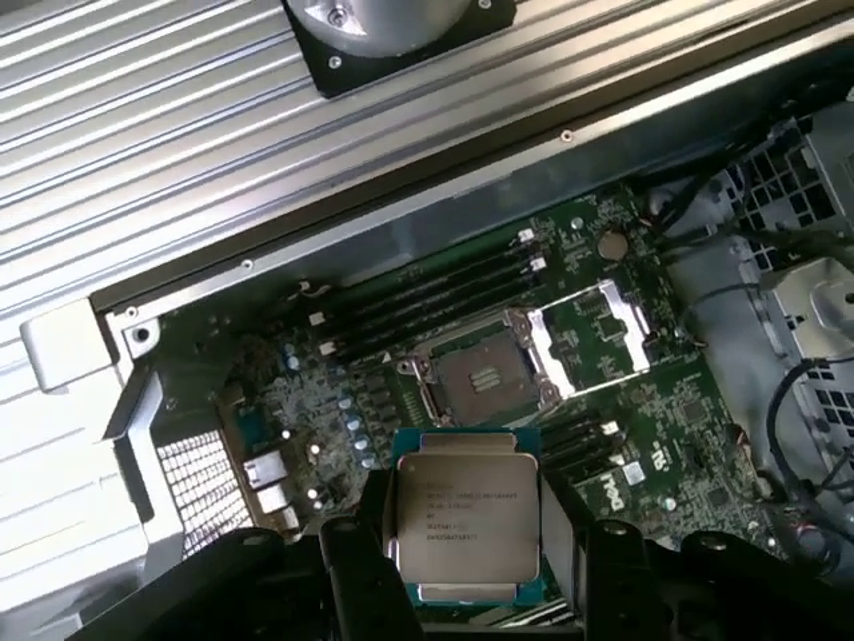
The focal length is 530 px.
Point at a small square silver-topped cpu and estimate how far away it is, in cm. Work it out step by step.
Location: (467, 506)
Endpoints: (467, 453), (468, 584)
Size in the image = sqrt((468 - 467)^2 + (584 - 453)^2) = 131 px
Physical size ≈ 3.8 cm
Distance = focal length * physical size / size in the image = 530 * 3.8 / 131 = 15.4 cm
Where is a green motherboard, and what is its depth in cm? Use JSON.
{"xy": [541, 323], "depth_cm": 34.4}
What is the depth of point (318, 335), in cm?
35.3
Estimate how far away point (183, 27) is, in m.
0.395
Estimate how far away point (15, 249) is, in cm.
38.7
